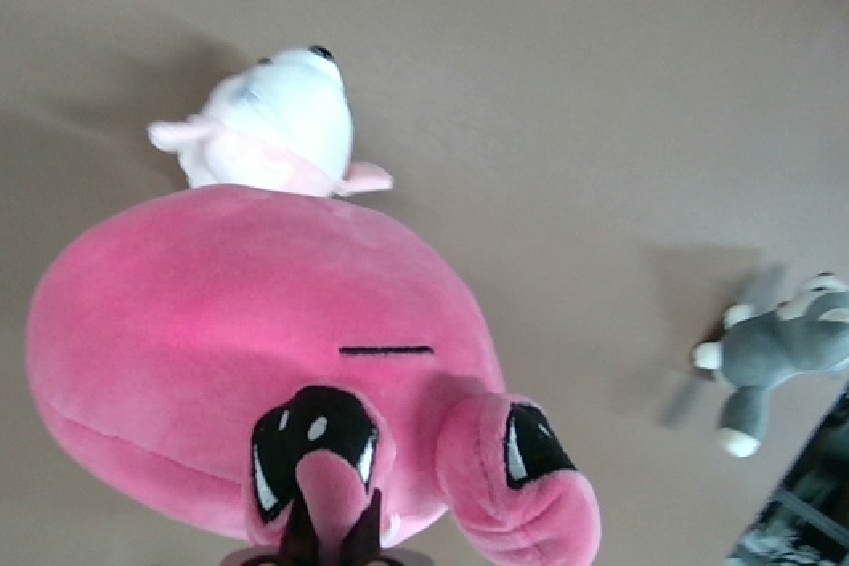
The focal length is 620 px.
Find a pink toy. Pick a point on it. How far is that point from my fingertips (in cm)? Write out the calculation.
Where the fingertips would meet: at (336, 546), depth ≈ 16.4 cm
Pink toy: at (244, 348), depth ≈ 19.0 cm
Ahead = object depth - fingertip depth = 19.0 - 16.4 = 2.6 cm
Right of the fingertips ≈ -3.0 cm
Down from the fingertips ≈ -5.1 cm
Distance = √(ahead² + right² + down²) = √(2.6² + (-3.0)² + (-5.1)²) = 6.5 cm
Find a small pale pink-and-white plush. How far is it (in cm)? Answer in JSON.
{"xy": [272, 129], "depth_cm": 39.1}
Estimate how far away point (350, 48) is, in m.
0.549
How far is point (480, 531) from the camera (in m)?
0.173
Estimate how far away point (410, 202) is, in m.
0.630
